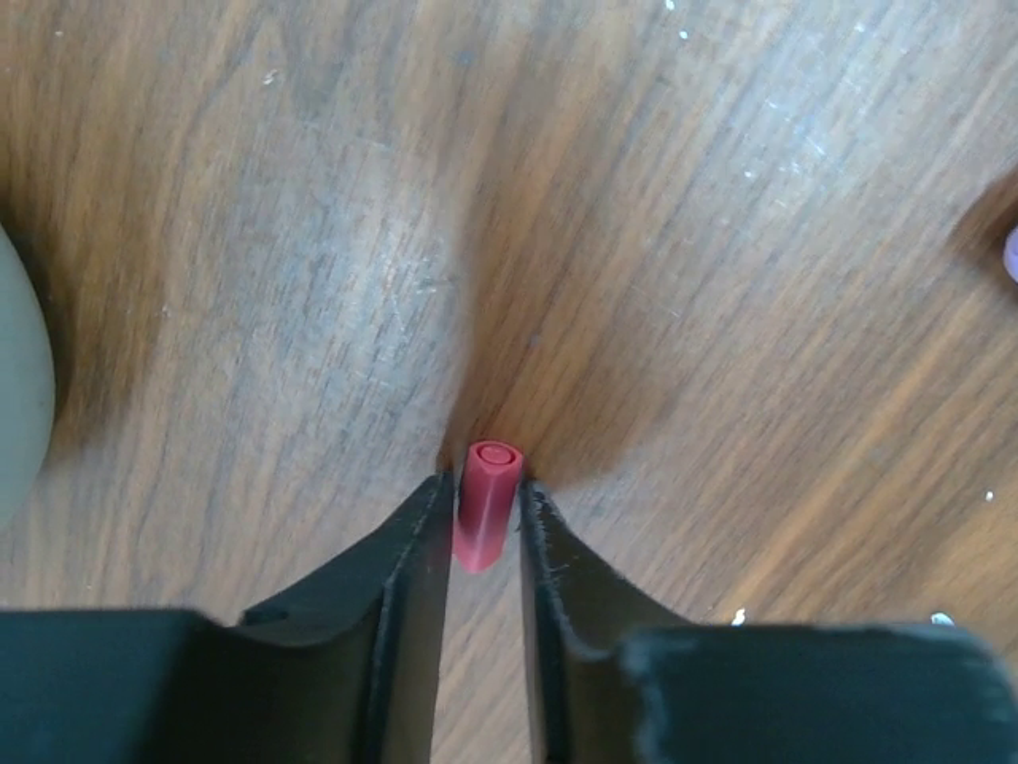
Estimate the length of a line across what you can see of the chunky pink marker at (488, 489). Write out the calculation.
Real size ≈ 3.2 cm
Endpoints: (470, 572), (499, 443)
Size in the image = √((499 - 470)² + (572 - 443)²) = 132 px
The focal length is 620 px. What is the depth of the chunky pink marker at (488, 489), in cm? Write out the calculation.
Depth = focal length × real size / size in the image = 620 × 3.2 / 132 = 15.0 cm
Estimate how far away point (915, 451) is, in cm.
13.9
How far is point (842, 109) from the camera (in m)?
0.109
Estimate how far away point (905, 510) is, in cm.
14.7
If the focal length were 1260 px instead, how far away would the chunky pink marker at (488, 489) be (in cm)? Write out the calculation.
Depth = focal length × real size / size in the image = 1260 × 3.2 / 132 = 30.5 cm
